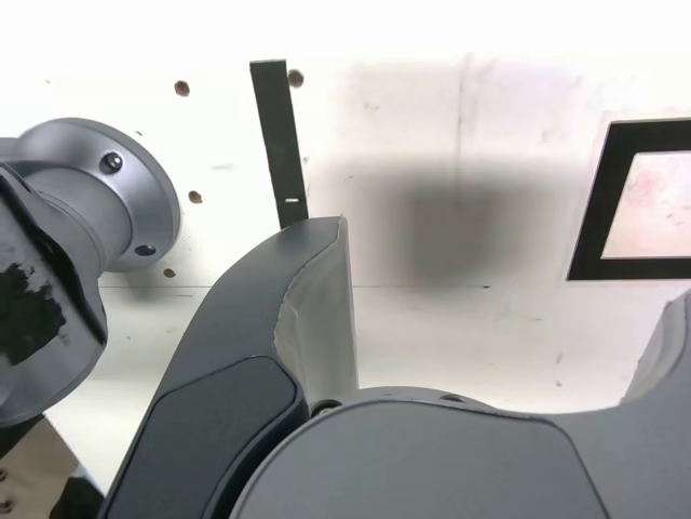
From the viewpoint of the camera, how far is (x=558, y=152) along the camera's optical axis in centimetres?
23.5

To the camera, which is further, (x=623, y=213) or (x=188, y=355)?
(x=623, y=213)

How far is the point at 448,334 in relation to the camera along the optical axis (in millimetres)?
320

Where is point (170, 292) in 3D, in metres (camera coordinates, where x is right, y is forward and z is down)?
(-0.130, 0.318, 0.024)

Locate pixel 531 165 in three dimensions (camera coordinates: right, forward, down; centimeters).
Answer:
(10.9, 24.0, -5.4)

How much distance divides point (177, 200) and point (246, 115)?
76 millimetres

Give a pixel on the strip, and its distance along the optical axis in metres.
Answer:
(279, 141), 0.244 metres

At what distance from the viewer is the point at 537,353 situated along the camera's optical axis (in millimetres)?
323

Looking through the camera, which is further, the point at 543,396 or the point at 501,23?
the point at 543,396

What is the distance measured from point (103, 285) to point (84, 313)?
11.5 centimetres

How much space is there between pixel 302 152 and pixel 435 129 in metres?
0.08

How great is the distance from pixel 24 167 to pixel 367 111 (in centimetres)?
19.5

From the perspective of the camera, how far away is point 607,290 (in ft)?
0.94

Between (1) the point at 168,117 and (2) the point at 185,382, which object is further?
(1) the point at 168,117

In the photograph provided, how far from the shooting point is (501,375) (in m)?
0.34

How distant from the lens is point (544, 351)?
1.055 feet

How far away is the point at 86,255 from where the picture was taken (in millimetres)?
217

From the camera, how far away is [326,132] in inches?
9.42
